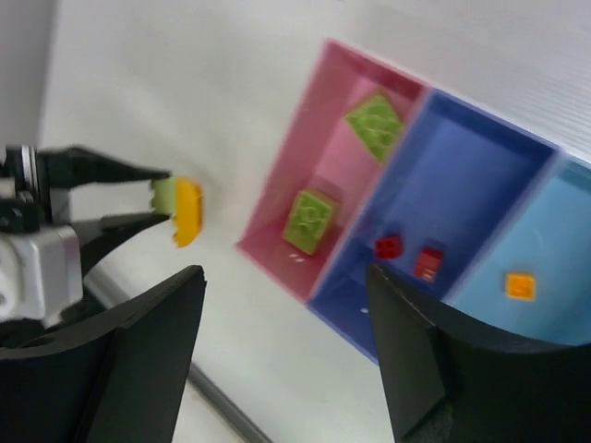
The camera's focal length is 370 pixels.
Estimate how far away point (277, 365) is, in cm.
38.5
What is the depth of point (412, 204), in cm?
28.4
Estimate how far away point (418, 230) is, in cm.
28.5
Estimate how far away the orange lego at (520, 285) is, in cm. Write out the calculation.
Actual span ~ 1.9 cm
Opposite edges: (520, 272), (520, 299)
Span in pixels = 299 - 272 = 27 px
Distance from the camera = focal length * actual span / span in pixels = 370 * 1.9 / 27 = 26.0 cm
